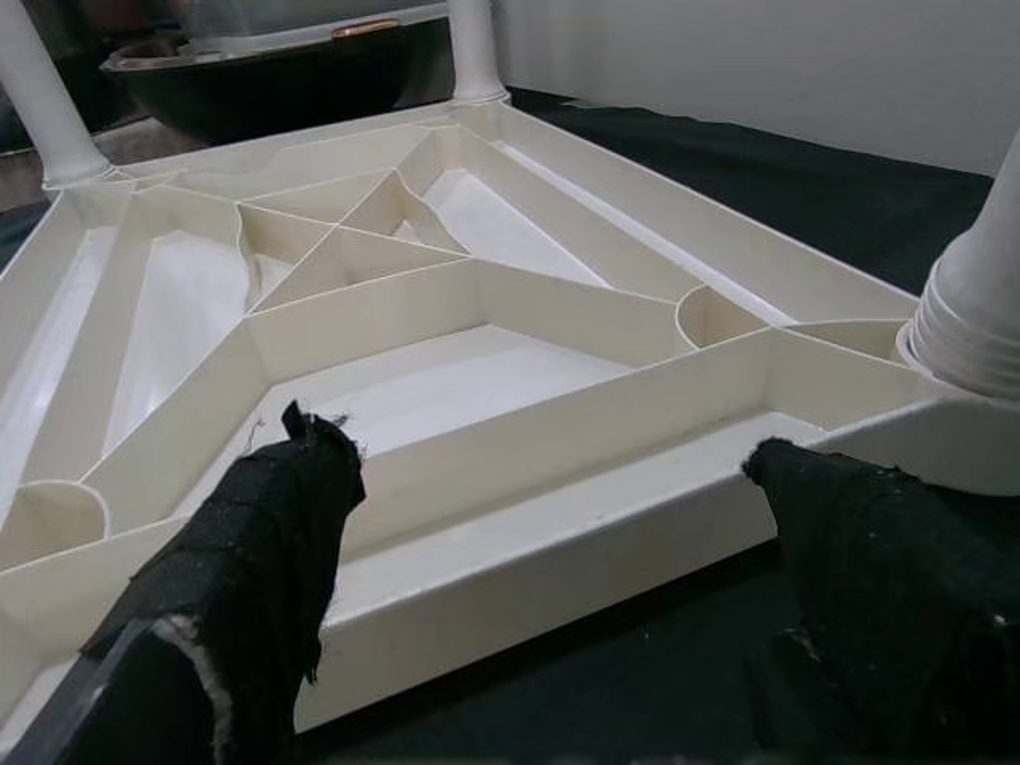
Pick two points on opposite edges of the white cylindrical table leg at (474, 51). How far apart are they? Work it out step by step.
Physical size ≈ 3.3 cm
Opposite edges: (454, 52), (495, 50)
Apparent size = sqrt((495 - 454)^2 + (52 - 50)^2) = 41 px
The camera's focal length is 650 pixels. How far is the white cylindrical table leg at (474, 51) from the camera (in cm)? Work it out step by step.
Distance from the camera = focal length * physical size / apparent size = 650 * 3.3 / 41 = 52.3 cm
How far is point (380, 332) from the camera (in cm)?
26.1
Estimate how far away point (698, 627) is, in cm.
15.0
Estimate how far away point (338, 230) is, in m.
0.31
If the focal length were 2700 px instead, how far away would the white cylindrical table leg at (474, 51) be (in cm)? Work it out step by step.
Distance from the camera = focal length * physical size / apparent size = 2700 * 3.3 / 41 = 217.3 cm
